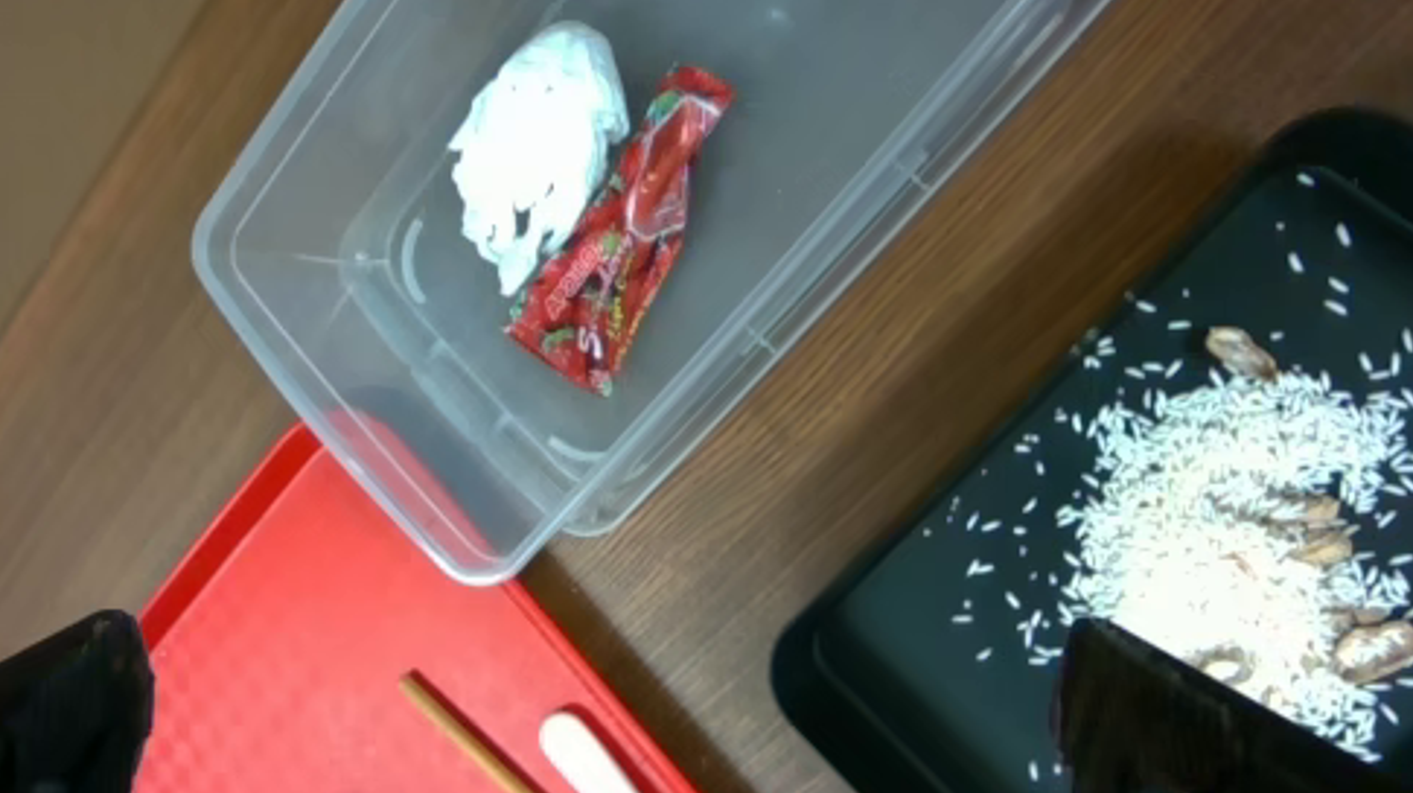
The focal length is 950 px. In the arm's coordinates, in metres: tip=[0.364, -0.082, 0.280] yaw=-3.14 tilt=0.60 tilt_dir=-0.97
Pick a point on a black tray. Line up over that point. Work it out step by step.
Black tray: pixel (922, 715)
Spot straight below the gripper: (874, 447)
Offset right in the image: about 0.018 m
Offset up in the image: about -0.100 m
Image right, in the arm's axes = (cos(yaw), sin(yaw)) = (cos(-3.14), sin(-3.14)) = (-1.000, -0.002)
Image up, in the arm's axes = (-sin(yaw), cos(yaw)) = (0.002, -1.000)
Move = offset right * image right + offset up * image up = 0.018 * (-1.000, -0.002) + (-0.100) * (0.002, -1.000) = (-0.018, 0.100) m
Goal = tip + move = (0.364, -0.082) + (-0.018, 0.100) = (0.346, 0.018) m
Distance to move = sqrt((-0.018)^2 + 0.100^2) = 0.102 m
Lined up already (within 0.02 m)? 0.102 >= 0.02, so no
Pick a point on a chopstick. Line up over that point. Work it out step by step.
Chopstick: pixel (514, 785)
Spot straight below the gripper: (874, 447)
Offset right in the image: about -0.152 m
Offset up in the image: about -0.152 m
Image right, in the arm's axes = (cos(yaw), sin(yaw)) = (cos(-3.14), sin(-3.14)) = (-1.000, -0.002)
Image up, in the arm's axes = (-sin(yaw), cos(yaw)) = (0.002, -1.000)
Move = offset right * image right + offset up * image up = -0.152 * (-1.000, -0.002) + (-0.152) * (0.002, -1.000) = (0.152, 0.152) m
Goal = tip + move = (0.364, -0.082) + (0.152, 0.152) = (0.516, 0.070) m
Distance to move = sqrt(0.152^2 + 0.152^2) = 0.215 m
Lined up already (within 0.02 m)? 0.215 >= 0.02, so no
